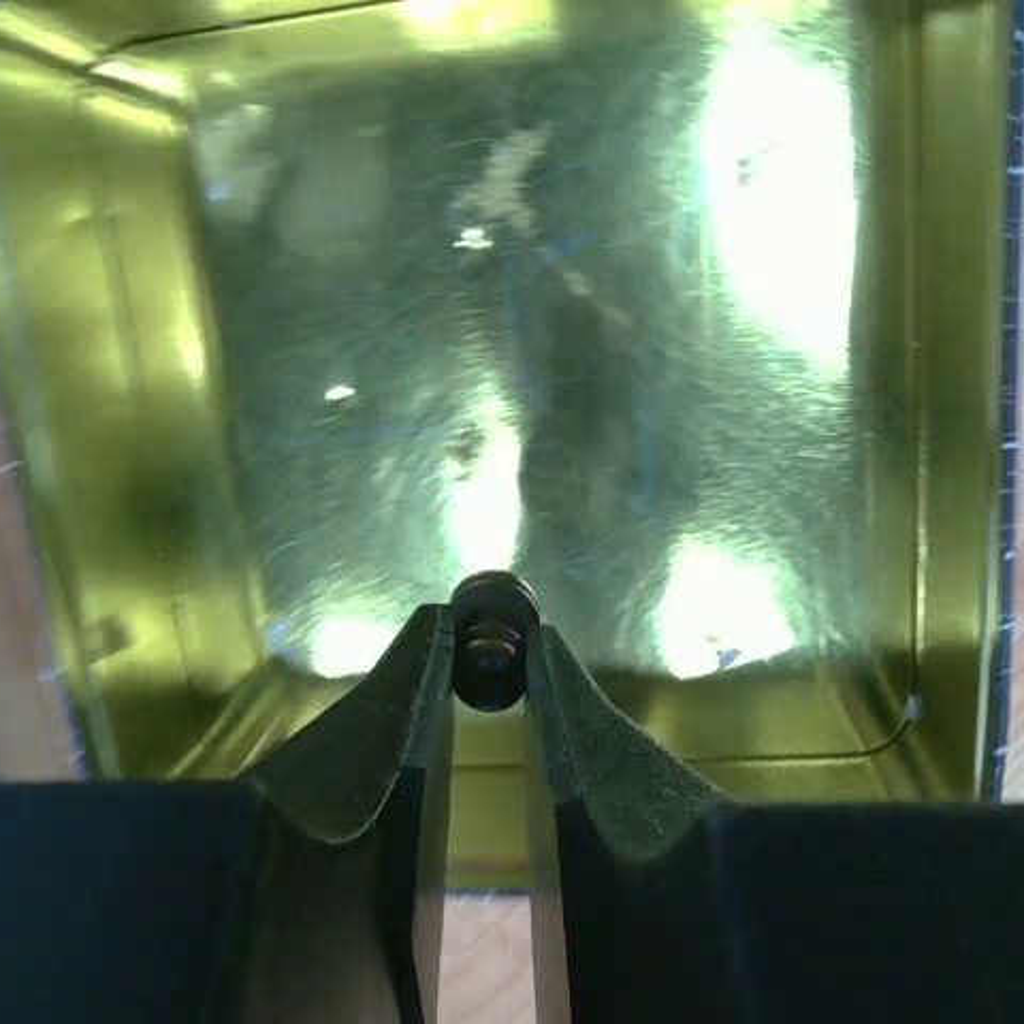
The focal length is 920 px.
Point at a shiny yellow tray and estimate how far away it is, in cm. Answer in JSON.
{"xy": [481, 282], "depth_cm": 19.4}
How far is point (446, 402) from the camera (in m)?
0.20
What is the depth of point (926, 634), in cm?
19.5
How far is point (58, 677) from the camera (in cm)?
17.4
